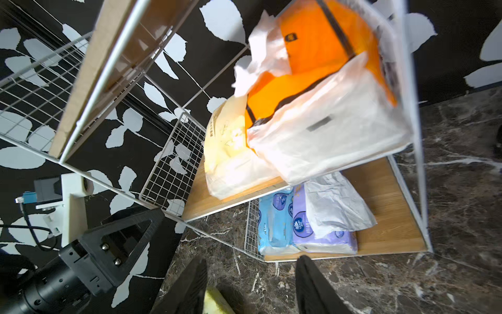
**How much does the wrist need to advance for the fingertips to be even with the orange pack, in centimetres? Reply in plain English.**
8.0 centimetres more.

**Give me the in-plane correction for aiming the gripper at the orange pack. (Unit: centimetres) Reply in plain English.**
Adjust 5.2 centimetres right and 10.7 centimetres up.

